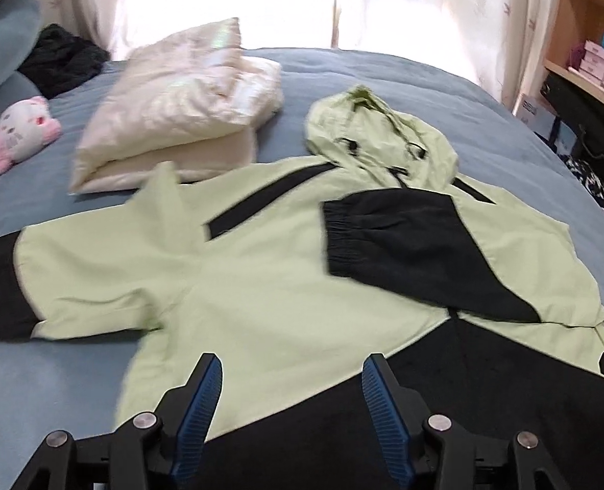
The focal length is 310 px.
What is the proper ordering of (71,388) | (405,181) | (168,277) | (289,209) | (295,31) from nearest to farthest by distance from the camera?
1. (71,388)
2. (168,277)
3. (289,209)
4. (405,181)
5. (295,31)

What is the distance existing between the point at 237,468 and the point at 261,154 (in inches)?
15.15

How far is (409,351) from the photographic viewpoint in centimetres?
22.8

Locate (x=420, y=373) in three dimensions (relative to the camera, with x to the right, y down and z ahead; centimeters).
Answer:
(9.1, 9.4, 21.3)

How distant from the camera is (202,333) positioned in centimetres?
22.1

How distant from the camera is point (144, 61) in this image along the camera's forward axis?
398mm

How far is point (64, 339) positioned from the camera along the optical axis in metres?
0.209

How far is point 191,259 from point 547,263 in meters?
0.429

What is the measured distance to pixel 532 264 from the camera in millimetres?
324

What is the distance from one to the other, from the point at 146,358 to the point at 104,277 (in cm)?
10.1

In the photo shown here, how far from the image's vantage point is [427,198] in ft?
1.213

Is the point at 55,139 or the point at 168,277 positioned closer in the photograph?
the point at 168,277

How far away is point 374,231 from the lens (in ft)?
1.050

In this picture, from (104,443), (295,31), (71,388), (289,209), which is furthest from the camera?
(295,31)

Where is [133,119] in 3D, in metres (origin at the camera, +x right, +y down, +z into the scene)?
(-0.194, -0.155, 0.313)

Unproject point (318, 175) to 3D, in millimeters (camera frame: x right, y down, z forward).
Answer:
(20, -85, 380)

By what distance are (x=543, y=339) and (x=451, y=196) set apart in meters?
0.215

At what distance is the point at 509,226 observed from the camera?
371 millimetres

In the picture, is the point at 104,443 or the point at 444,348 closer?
the point at 104,443

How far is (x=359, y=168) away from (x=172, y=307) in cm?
28.7

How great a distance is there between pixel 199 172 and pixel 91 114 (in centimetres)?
46.0

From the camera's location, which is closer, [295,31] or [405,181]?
[405,181]

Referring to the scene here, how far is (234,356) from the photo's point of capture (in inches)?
8.34
